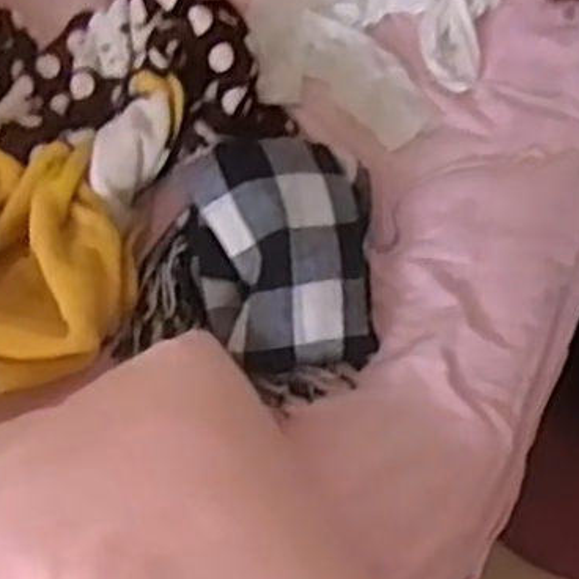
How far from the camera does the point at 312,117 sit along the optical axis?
1.135m

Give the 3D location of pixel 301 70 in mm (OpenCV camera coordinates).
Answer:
(13, -243, 1156)

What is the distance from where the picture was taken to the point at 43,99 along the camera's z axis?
3.588 ft

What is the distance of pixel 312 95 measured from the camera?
3.752 ft

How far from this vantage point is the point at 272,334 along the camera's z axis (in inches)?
37.74

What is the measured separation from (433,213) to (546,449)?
680 millimetres

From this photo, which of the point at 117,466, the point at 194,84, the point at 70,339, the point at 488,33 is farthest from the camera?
the point at 488,33

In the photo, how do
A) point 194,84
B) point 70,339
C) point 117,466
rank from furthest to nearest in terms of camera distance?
point 194,84, point 70,339, point 117,466

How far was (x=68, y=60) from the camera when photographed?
113.0 cm

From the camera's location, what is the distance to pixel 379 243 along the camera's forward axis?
1.067m

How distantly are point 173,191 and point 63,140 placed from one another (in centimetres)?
12.1

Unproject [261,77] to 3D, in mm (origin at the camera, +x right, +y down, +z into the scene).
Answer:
(-30, -233, 1152)

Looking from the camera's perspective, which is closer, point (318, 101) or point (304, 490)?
point (304, 490)

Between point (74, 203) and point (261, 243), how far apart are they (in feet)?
0.603

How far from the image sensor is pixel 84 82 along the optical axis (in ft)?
3.658

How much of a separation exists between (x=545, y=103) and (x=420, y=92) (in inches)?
5.44

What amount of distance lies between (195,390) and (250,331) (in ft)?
0.327

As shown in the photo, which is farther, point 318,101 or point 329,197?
point 318,101

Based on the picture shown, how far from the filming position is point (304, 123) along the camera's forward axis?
1.133 metres

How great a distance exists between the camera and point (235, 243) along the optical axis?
0.985m

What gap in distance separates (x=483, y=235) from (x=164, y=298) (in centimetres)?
33.1

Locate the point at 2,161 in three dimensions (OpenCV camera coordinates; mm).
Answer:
(-283, -126, 1024)

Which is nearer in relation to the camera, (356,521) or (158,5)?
(356,521)
